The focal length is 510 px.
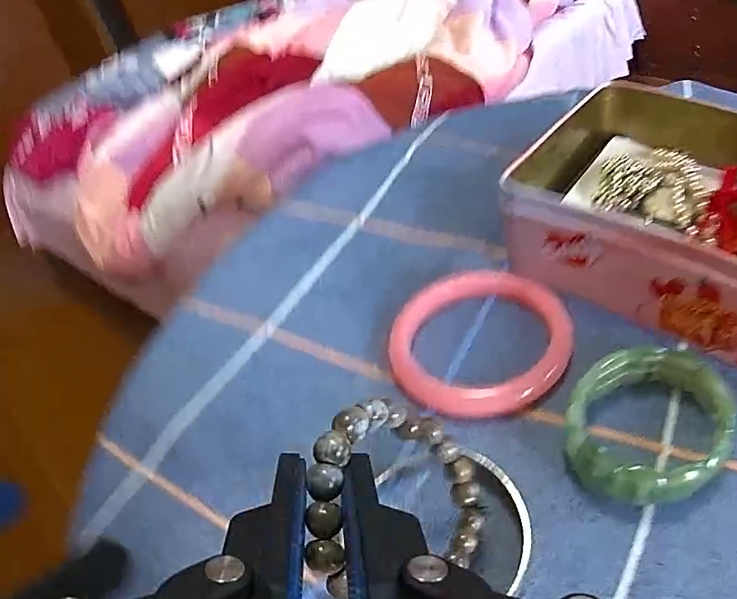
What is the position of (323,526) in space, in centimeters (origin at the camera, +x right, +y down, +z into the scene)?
(-0.9, 4.9, 10.2)

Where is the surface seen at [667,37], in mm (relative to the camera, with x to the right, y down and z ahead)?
(1179, -1029, 1537)

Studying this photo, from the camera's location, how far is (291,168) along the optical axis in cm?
58.1

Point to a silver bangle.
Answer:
(516, 517)

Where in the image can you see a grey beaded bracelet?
[421,430]

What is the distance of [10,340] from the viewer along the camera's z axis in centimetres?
156.6

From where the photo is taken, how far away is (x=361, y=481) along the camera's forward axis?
10.2 centimetres

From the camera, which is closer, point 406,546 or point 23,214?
point 406,546

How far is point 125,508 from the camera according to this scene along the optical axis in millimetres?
174

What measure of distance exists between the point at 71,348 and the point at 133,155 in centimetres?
88.2

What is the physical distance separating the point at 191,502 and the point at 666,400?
184mm

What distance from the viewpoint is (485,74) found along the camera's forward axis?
2.271 ft

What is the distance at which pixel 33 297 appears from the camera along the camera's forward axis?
68.37 inches

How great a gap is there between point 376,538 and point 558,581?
8.4cm

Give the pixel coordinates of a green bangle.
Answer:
[650,426]

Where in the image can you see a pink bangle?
[480,357]

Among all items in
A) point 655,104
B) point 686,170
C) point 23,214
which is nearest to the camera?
point 686,170

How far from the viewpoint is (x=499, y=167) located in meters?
0.297

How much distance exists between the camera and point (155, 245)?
73.8 cm

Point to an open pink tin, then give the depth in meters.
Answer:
(702, 298), 0.163 meters

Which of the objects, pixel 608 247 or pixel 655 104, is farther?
pixel 655 104

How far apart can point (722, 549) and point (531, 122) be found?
0.287 m
